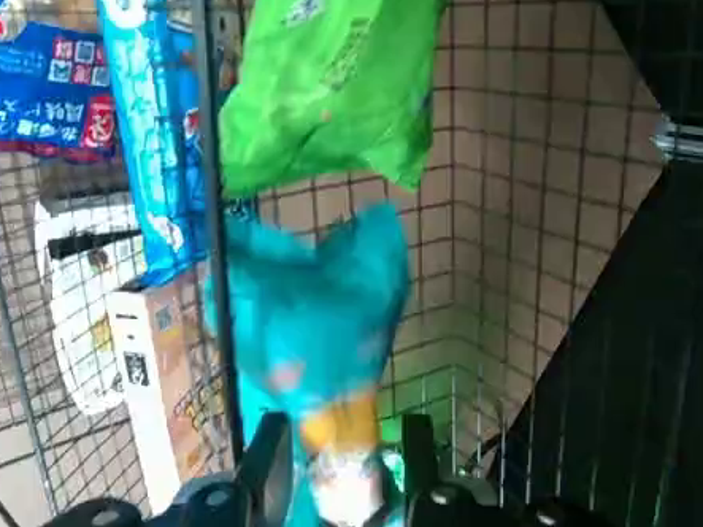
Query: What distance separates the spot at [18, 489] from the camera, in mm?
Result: 521
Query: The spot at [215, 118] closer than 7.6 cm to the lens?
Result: no
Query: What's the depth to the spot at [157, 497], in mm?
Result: 363
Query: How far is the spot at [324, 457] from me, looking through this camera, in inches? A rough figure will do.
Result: 7
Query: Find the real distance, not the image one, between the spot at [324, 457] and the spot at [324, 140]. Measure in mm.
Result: 83
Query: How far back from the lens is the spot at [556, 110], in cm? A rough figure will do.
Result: 72
